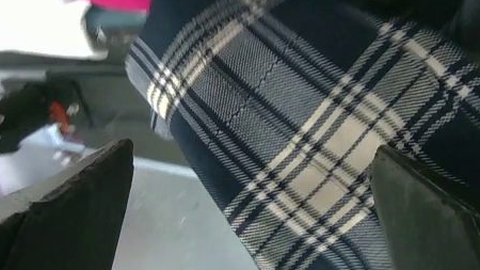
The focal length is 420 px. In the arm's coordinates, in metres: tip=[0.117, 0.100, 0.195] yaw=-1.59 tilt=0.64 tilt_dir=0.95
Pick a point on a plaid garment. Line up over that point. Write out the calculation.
Plaid garment: pixel (328, 25)
Where the gripper would land: (253, 143)
Error right in the image: about 0.010 m
Error up in the image: about 0.034 m
Image right, in the arm's axes = (cos(yaw), sin(yaw)) = (cos(-1.59), sin(-1.59)) = (-0.019, -1.000)
Image up, in the arm's axes = (-sin(yaw), cos(yaw)) = (1.000, -0.019)
Move = error right * image right + error up * image up = 0.010 * (-0.019, -1.000) + 0.034 * (1.000, -0.019) = (0.034, -0.011) m
New position = tip + move = (0.117, 0.100) + (0.034, -0.011) = (0.151, 0.089) m
Distance to move = sqrt(0.034^2 + (-0.011)^2) = 0.036 m
Already lined up (within 0.02 m)? 0.036 >= 0.02, so no
